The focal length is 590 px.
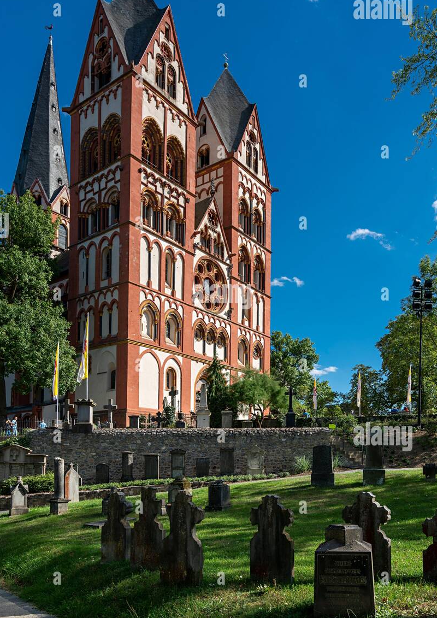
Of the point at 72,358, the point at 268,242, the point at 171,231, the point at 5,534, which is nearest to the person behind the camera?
the point at 5,534

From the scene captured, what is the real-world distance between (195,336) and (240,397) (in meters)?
7.71

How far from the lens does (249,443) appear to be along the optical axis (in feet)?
92.5

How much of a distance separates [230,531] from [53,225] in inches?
1305

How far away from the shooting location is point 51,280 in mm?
44499

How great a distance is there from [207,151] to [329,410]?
2577 cm

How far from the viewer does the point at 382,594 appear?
6.52 metres

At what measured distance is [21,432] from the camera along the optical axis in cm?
3037

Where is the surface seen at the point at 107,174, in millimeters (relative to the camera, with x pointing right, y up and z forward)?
(-7757, 9420, 41827)

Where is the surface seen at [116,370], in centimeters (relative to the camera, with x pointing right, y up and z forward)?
(-645, -387, 3750)

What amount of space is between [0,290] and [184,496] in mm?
32623

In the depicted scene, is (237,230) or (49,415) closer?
(49,415)

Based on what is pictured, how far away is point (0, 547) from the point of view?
12171 mm

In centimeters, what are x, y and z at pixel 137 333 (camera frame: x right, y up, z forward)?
(-519, -159, 3823)

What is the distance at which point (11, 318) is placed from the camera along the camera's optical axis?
1365 inches

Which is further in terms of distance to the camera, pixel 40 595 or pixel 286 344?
pixel 286 344

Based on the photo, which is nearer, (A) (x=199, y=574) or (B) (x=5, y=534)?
(A) (x=199, y=574)

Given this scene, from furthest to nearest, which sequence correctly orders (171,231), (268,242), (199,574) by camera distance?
(268,242) → (171,231) → (199,574)

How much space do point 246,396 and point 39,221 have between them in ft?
58.9

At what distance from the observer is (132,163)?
131 ft

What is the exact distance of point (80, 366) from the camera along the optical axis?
116 feet

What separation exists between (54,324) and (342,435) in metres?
18.2

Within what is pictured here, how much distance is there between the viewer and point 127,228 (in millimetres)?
39144
